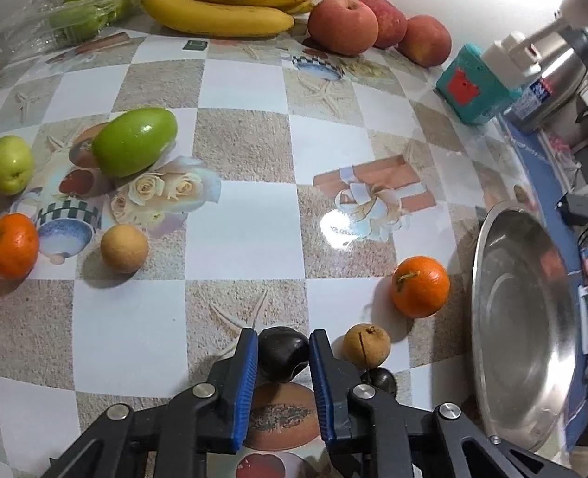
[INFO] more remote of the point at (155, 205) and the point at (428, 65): The point at (428, 65)
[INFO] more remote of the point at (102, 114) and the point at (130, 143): The point at (102, 114)
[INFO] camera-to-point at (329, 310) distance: 156 mm
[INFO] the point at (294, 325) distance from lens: 148 mm
